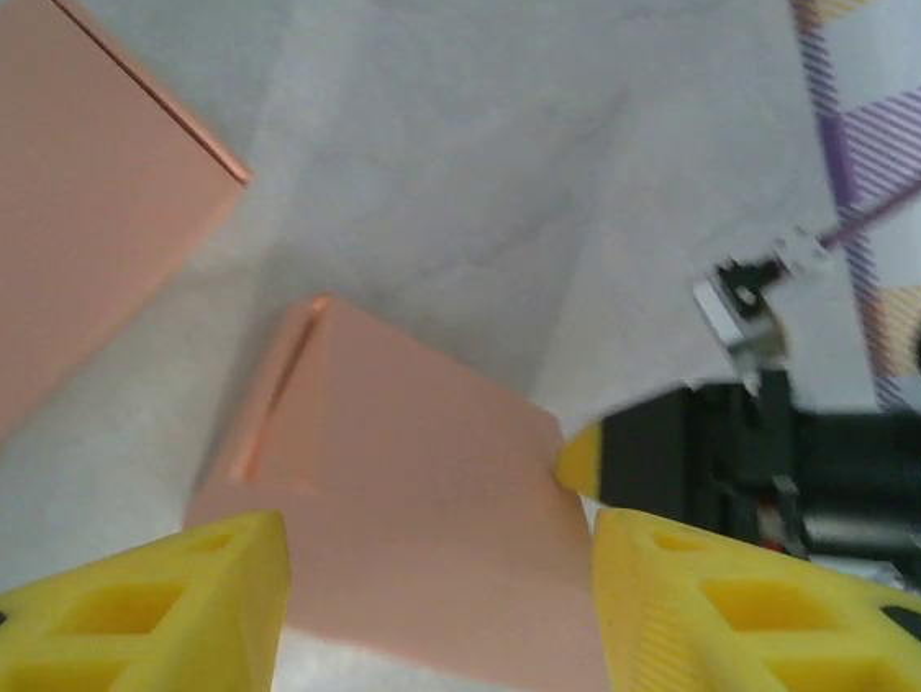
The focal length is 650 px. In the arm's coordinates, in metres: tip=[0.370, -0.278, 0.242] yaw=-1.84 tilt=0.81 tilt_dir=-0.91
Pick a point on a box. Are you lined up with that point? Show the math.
Box: pixel (438, 543)
Going straight down, the gripper lands at: (170, 455)
Error right in the picture ≈ 0.069 m
Error up in the picture ≈ -0.025 m
Picture right, in the arm's axes = (cos(yaw), sin(yaw)) = (cos(-1.84), sin(-1.84)) = (-0.266, -0.964)
Picture up, in the arm's axes = (-sin(yaw), cos(yaw)) = (0.964, -0.266)
Move = error right × picture right + error up × picture up = 0.069 × (-0.266, -0.964) + (-0.025) × (0.964, -0.266) = (-0.042, -0.060) m
New position = tip + move = (0.370, -0.278) + (-0.042, -0.060) = (0.328, -0.338) m
Length of the move = √((-0.042)² + (-0.060)²) = 0.073 m
Lined up (within 0.02 m)? 0.073 ≥ 0.02, so no
